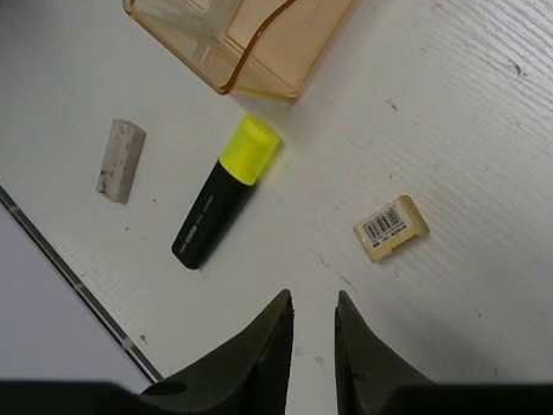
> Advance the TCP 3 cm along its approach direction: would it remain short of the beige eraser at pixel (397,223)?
Yep
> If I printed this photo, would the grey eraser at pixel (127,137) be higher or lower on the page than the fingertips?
Higher
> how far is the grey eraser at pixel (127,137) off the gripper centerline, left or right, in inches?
5.2 in left
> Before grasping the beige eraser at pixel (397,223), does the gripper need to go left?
Nope
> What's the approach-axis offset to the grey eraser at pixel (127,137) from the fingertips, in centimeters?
17.4 cm
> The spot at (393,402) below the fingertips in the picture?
Yep
